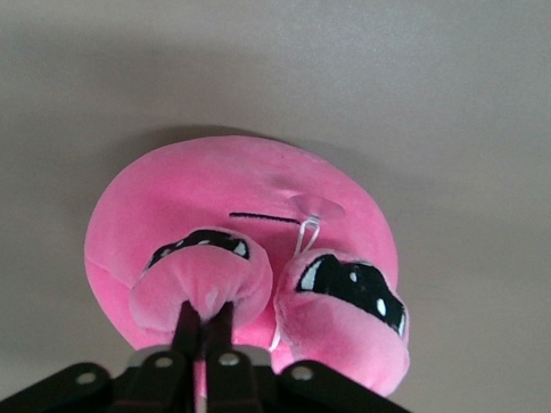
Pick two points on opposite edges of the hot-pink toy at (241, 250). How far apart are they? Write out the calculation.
Actual size: about 20.1 cm
Edge pixels: (90, 222), (397, 280)
Size in pixels = sqrt((397 - 90)^2 + (280 - 222)^2) = 312 px
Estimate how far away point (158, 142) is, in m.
0.32
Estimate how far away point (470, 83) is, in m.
0.31
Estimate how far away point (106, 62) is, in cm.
30.7
